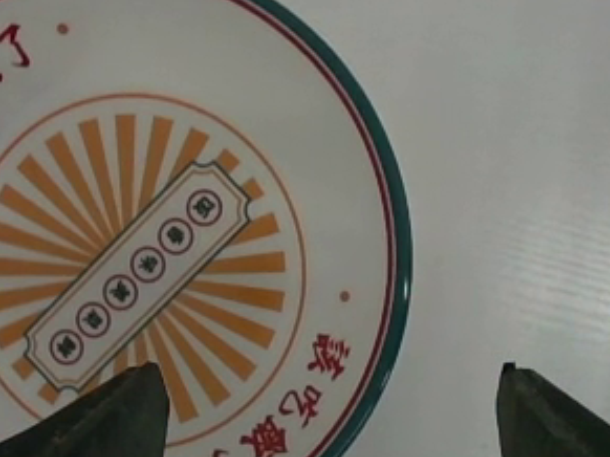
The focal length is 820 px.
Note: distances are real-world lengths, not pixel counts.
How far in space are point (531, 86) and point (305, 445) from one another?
0.465ft

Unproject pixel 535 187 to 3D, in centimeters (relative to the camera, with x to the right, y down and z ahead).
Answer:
(7.8, -1.4, 27.4)

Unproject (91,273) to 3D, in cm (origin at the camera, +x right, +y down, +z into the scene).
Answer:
(-7.5, 1.6, 29.4)

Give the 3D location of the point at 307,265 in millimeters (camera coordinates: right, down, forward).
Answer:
(1, 13, 280)

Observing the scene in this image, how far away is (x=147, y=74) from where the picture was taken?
29.0 cm

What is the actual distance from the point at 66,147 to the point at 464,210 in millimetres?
140

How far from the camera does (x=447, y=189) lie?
279mm

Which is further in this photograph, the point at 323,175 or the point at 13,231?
the point at 13,231

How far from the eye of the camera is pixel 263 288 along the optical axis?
283 millimetres

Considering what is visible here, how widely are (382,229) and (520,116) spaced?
0.202 feet

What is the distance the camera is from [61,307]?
0.970ft

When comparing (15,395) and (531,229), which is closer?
(531,229)

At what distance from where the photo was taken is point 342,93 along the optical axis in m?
0.265

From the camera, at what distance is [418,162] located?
0.920 feet

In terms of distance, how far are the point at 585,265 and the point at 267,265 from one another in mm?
108

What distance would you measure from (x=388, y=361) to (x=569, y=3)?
134mm

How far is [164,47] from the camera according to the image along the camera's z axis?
11.30 inches

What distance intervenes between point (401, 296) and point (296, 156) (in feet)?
0.196

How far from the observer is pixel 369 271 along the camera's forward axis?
0.269m

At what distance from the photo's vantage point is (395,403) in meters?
0.280
